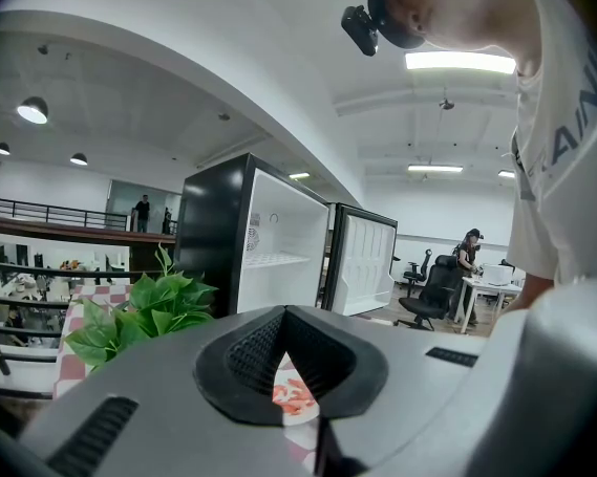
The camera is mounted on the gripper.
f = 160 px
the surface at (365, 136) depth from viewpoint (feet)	9.8
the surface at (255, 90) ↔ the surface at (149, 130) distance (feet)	10.5
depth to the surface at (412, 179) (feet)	12.6
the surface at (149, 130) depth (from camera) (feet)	6.9
